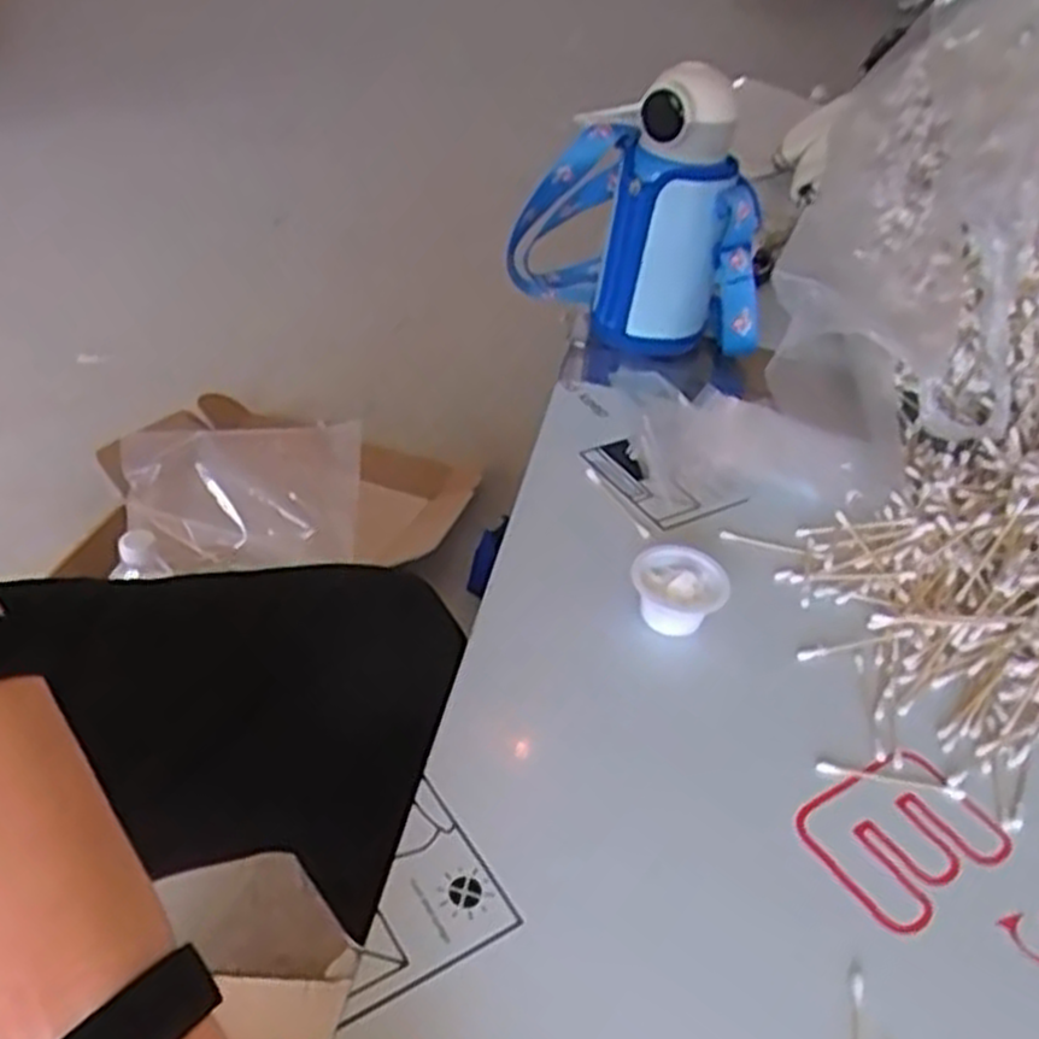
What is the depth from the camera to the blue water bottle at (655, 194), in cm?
76.8
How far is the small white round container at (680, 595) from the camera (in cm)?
54.9
